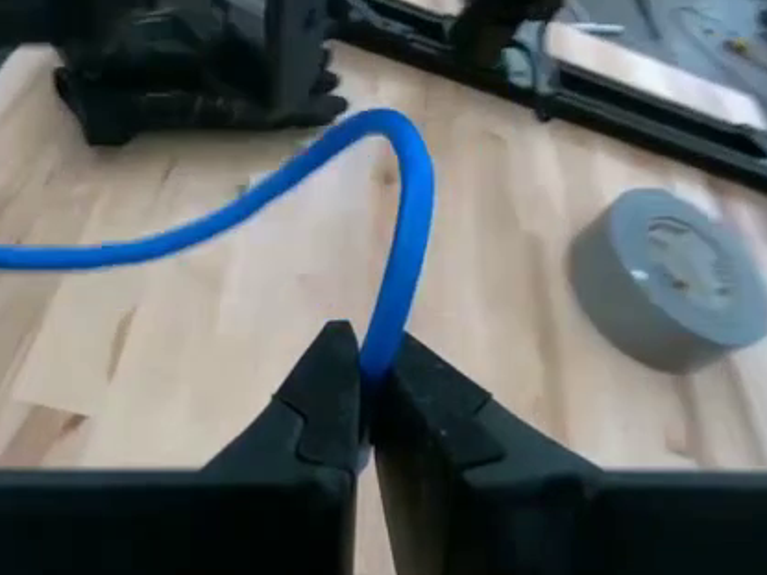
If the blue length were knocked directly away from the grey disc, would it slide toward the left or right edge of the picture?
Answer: left
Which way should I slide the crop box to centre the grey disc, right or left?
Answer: right
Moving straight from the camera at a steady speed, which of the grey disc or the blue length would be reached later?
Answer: the grey disc
